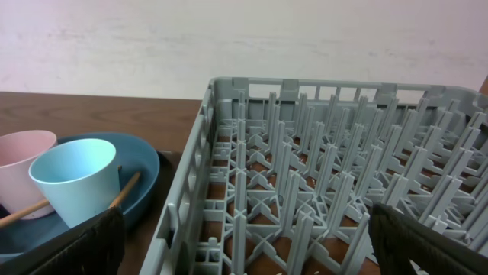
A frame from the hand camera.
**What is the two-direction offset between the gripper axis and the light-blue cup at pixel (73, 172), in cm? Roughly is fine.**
left 19 / down 8

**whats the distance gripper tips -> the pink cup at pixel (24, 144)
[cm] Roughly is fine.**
33

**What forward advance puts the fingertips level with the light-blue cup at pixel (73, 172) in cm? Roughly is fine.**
17

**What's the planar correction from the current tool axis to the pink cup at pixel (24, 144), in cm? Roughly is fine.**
left 26 / down 6

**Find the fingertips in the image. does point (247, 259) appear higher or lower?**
lower

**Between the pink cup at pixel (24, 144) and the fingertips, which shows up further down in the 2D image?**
the fingertips

